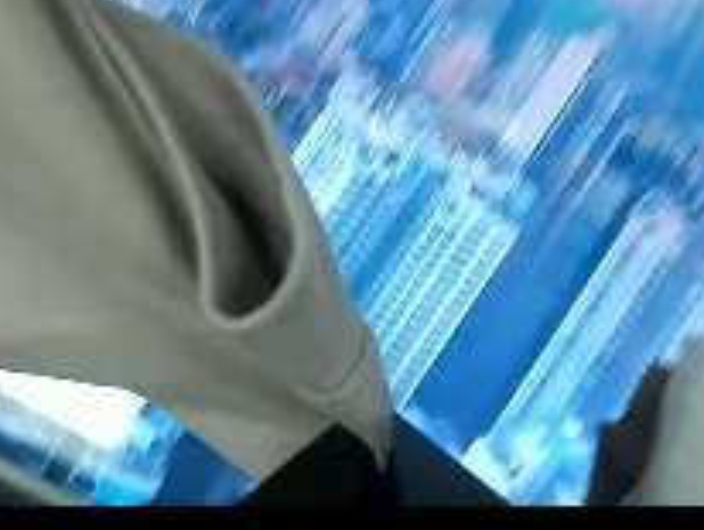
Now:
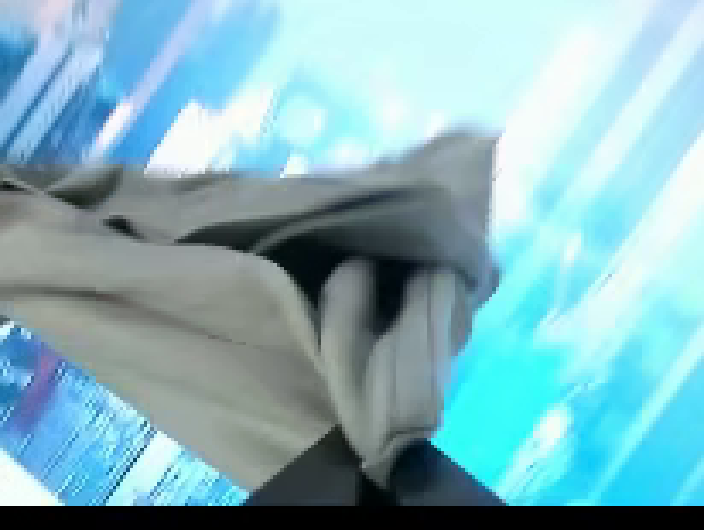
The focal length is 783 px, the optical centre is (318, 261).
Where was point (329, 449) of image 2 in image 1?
on the gripper
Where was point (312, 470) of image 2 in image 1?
on the gripper
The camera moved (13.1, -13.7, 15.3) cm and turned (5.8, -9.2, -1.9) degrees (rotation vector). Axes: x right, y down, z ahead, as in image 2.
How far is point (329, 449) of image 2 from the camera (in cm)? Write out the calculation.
Match in image 1: it moves with the camera, so can't triangulate
Depth by eye ≈ 16.3 cm
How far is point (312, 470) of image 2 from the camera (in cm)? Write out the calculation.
Match in image 1: it moves with the camera, so can't triangulate
Depth by eye ≈ 14.9 cm
